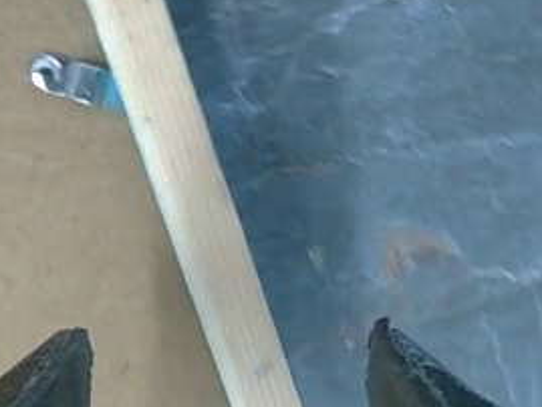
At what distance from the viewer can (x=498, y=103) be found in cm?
20.1

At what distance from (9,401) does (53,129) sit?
95mm

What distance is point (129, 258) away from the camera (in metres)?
0.19

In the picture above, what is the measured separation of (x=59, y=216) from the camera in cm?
19.1

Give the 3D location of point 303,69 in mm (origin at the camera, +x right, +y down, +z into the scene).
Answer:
(7, -29, 194)

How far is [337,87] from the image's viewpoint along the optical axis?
7.70 inches

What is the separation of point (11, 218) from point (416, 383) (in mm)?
110

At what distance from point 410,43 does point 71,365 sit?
4.33 inches

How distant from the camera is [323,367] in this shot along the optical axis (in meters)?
0.20

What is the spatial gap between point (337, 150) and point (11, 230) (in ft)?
0.24

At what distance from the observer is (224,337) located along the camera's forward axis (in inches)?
6.98

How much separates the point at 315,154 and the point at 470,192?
37 millimetres

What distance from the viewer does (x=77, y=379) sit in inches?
5.16

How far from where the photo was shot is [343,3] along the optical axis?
0.19 metres

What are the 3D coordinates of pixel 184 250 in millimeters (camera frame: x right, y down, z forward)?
(-17, 10, 172)

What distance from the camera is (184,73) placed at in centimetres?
16.9

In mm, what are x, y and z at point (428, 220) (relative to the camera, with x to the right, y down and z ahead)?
(36, 4, 202)

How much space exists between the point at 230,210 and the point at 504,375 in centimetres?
8.3
